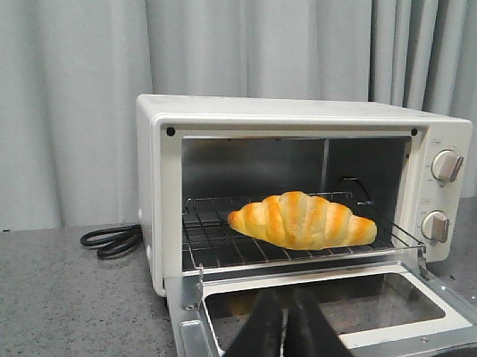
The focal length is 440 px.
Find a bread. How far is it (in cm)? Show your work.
Location: (295, 220)
Endpoints: (243, 207), (372, 240)
Size in the image = √((372 - 243)² + (240 - 207)²) = 133 px
Physical size ≈ 14.2 cm
Depth = focal length · physical size / size in the image = 440 · 14.2 / 133 = 47.0 cm
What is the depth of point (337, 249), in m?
0.506
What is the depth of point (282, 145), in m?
0.703
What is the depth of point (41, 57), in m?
0.619
